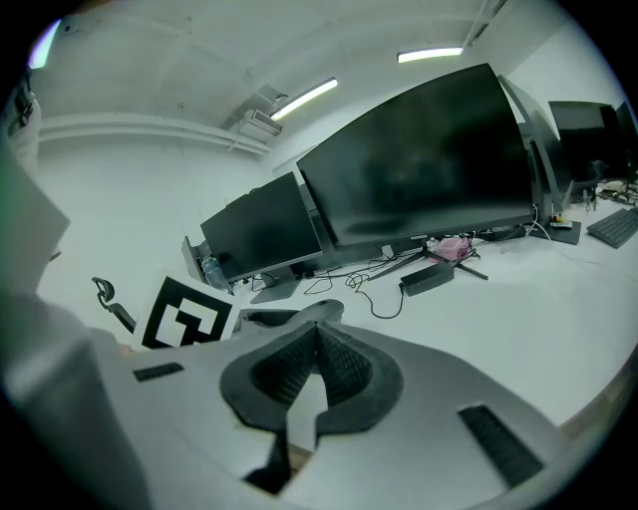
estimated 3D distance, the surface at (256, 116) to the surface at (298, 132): 93cm
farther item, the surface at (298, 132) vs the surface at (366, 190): the surface at (298, 132)
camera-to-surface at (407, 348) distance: 6cm
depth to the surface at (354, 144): 36cm
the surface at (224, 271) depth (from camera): 67cm
